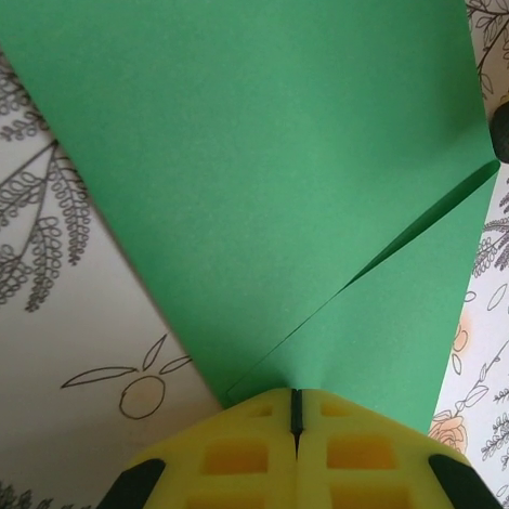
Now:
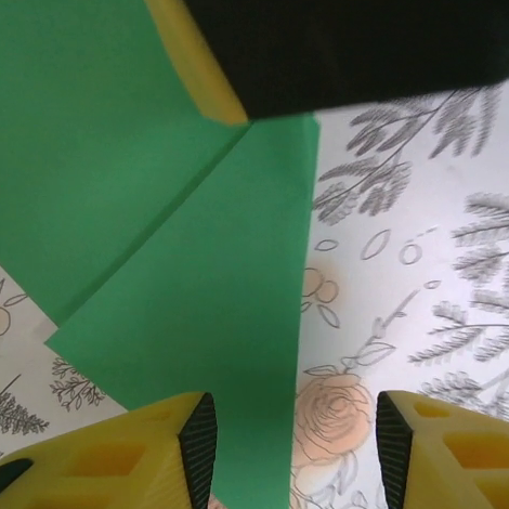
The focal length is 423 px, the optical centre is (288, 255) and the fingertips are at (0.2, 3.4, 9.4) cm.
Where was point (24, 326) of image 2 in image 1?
[182, 399]
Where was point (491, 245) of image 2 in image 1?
out of view
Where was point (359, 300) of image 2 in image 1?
[477, 348]
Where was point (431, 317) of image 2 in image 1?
out of view
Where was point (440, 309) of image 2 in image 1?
out of view
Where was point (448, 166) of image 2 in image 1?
out of view
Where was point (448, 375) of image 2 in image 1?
out of view
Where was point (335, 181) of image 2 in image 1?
[486, 235]
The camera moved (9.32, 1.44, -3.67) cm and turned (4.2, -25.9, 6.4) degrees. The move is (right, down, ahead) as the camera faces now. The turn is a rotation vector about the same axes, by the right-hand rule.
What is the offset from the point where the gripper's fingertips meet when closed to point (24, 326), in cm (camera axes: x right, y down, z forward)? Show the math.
Match in image 1: (182, 399)
Lens distortion: small
Without the rotation = (182, 399) rotated by (-4.2, 25.9, -6.4) degrees = (395, 435)
Parallax in x = 395 - 24 = 371 px
Pixels from centre = 395 - 288 = 107 px
Depth = (focal length · move right - pixels from centre · move ahead) / parallax = (423 · 9.32 - 107 · (-3.67)) / 371 = (3942.36 - (-392.69)) / 371 = 4335.05 / 371 = 11.7 cm
Right of the camera = (x - centre x) · depth / focal length = (24 - 288) · 11.7 / 423 = -7.3 cm
Down from the camera = (y - centre y) · depth / focal length = (326 - 255) · 11.7 / 423 = 2.0 cm
Offset = (right, down, depth) - fingertips = (-7.3, 2.0, 11.7) - (0.2, 3.4, 9.4) = (-7.5, -1.4, 2.3) cm
Would the fingertips close on that exact spot? no
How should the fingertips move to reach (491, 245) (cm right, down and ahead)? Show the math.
Match in image 1: out of view, so can't triangulate
Depth by eye ≈ 13.1 cm
Right of the camera = (x - centre x) · depth / focal length = (491 - 288) · 13.1 / 423 = 6.3 cm
Down from the camera = (y - centre y) · depth / focal length = (245 - 255) · 13.1 / 423 = -0.3 cm
Offset = (right, down, depth) - fingertips = (6.3, -0.3, 13.1) - (0.2, 3.4, 9.4) = (6.1, -3.7, 3.7) cm
Would the fingertips close on that exact spot? no
